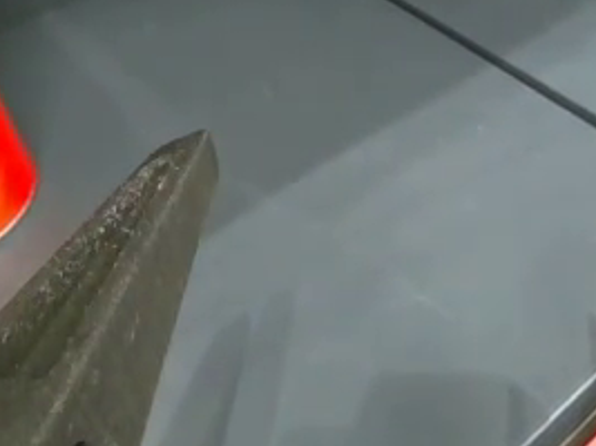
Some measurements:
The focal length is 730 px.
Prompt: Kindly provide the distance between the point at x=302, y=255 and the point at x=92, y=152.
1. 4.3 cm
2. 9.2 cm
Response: 2

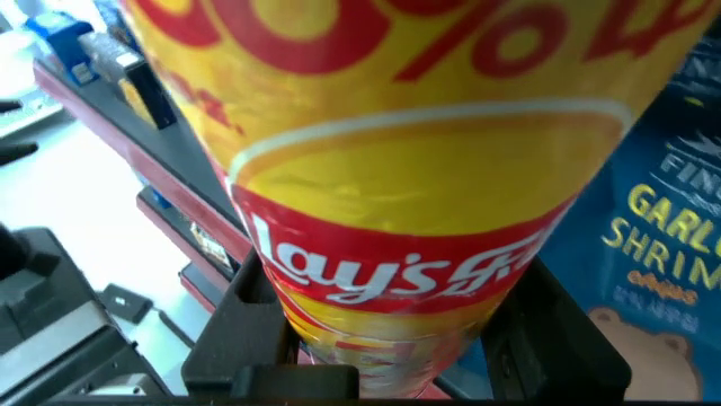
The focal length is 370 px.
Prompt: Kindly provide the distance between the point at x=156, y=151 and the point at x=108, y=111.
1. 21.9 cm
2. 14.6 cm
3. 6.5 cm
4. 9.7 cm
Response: 2

